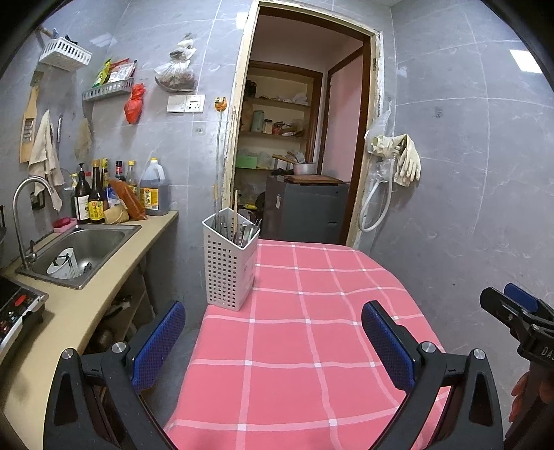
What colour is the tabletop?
The tabletop is pink with white lines.
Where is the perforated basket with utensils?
It is on the table, at the far left corner.
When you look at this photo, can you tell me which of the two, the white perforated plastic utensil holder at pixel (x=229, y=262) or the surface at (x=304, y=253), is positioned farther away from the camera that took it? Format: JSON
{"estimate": "surface at (x=304, y=253)"}
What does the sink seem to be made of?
Stainless steel
